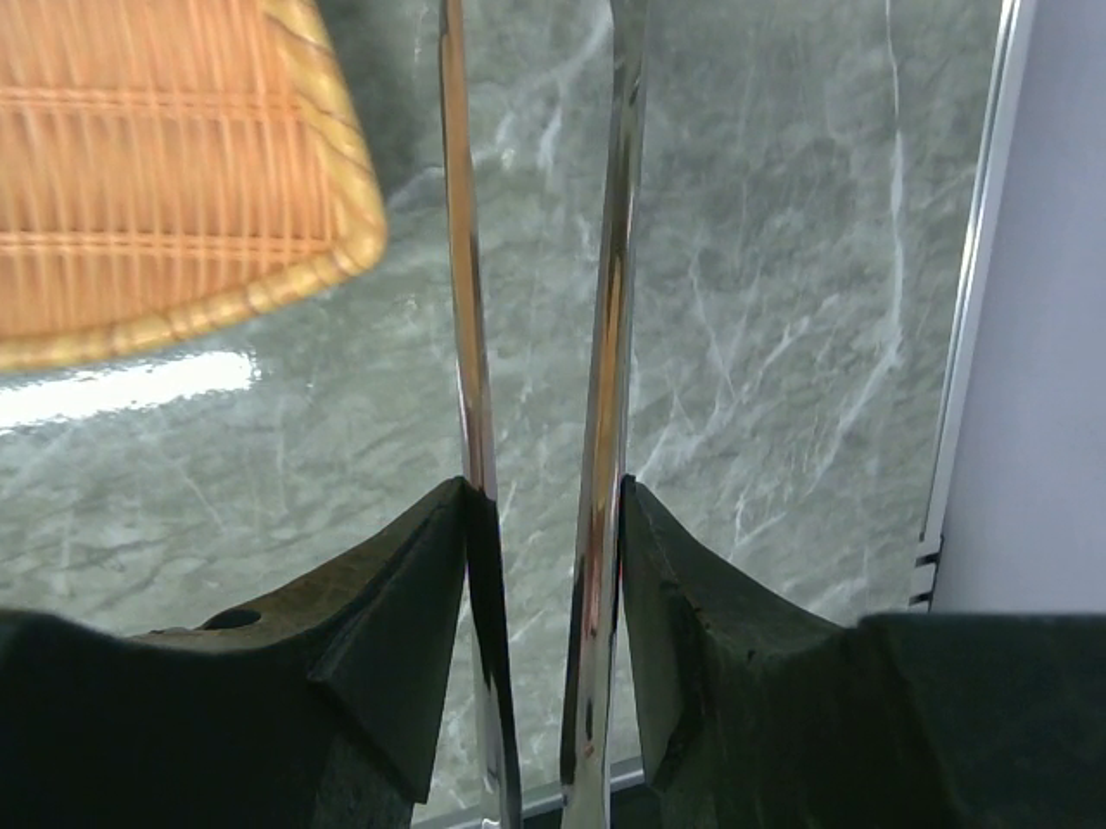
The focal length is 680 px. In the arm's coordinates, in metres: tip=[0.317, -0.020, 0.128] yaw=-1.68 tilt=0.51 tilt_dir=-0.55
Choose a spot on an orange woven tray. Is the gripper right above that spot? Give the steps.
Orange woven tray: at (190, 190)
Going straight down, the gripper lands at: (480, 335)
Error right in the image ≈ -0.084 m
Error up in the image ≈ 0.057 m
Image right, in the arm's axes = (cos(yaw), sin(yaw)) = (cos(-1.68), sin(-1.68)) = (-0.109, -0.994)
Image up, in the arm's axes = (-sin(yaw), cos(yaw)) = (0.994, -0.109)
Move = error right * image right + error up * image up = -0.084 * (-0.109, -0.994) + 0.057 * (0.994, -0.109) = (0.066, 0.077) m
New position = tip + move = (0.317, -0.020) + (0.066, 0.077) = (0.383, 0.057) m
Length of the move = sqrt(0.066^2 + 0.077^2) = 0.101 m
Lined up (within 0.02 m)? 0.101 >= 0.02, so no
